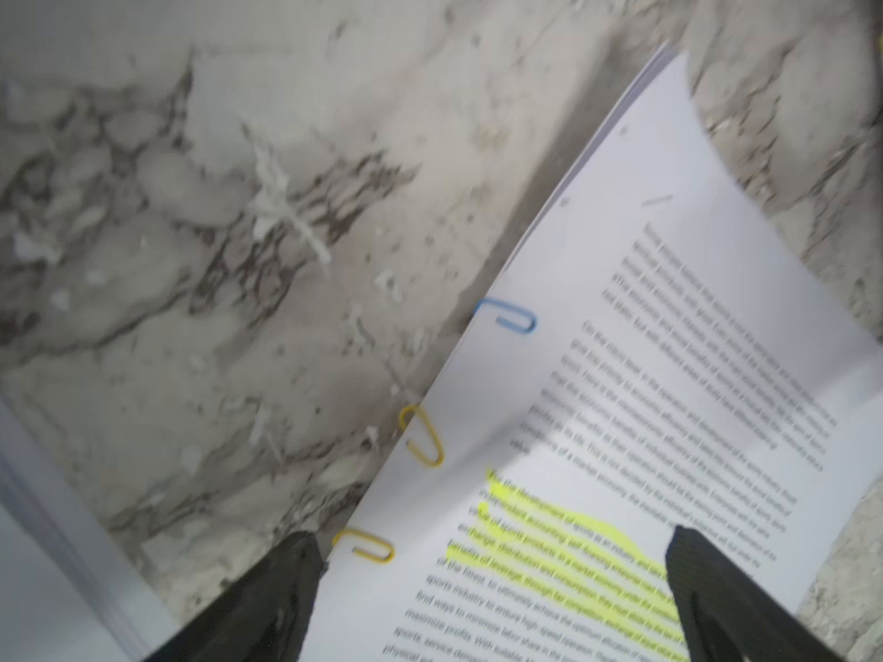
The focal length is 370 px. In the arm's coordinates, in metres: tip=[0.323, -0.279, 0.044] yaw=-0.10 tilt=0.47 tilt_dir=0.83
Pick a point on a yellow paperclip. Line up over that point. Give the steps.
Yellow paperclip: pixel (414, 407)
Going straight down, the gripper lands at: (457, 488)
Offset right in the image ≈ -0.014 m
Offset up in the image ≈ 0.027 m
Image right, in the arm's axes = (cos(yaw), sin(yaw)) = (cos(-0.10), sin(-0.10)) = (0.995, -0.100)
Image up, in the arm's axes = (-sin(yaw), cos(yaw)) = (0.100, 0.995)
Move = offset right · image right + offset up · image up = -0.014 · (0.995, -0.100) + 0.027 · (0.100, 0.995) = (-0.011, 0.028) m
New position = tip + move = (0.323, -0.279) + (-0.011, 0.028) = (0.312, -0.251) m
Length of the move = √((-0.011)² + 0.028²) = 0.030 m
Lined up to begin with (within 0.02 m)? 0.030 ≥ 0.02, so no
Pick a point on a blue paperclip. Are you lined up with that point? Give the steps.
Blue paperclip: pixel (506, 323)
Going straight down, the gripper lands at: (457, 488)
Offset right in the image ≈ 0.017 m
Offset up in the image ≈ 0.052 m
Image right, in the arm's axes = (cos(yaw), sin(yaw)) = (cos(-0.10), sin(-0.10)) = (0.995, -0.100)
Image up, in the arm's axes = (-sin(yaw), cos(yaw)) = (0.100, 0.995)
Move = offset right · image right + offset up · image up = 0.017 · (0.995, -0.100) + 0.052 · (0.100, 0.995) = (0.022, 0.050) m
New position = tip + move = (0.323, -0.279) + (0.022, 0.050) = (0.345, -0.229) m
Length of the move = √(0.022² + 0.050²) = 0.055 m
Lined up (within 0.02 m)? 0.055 ≥ 0.02, so no
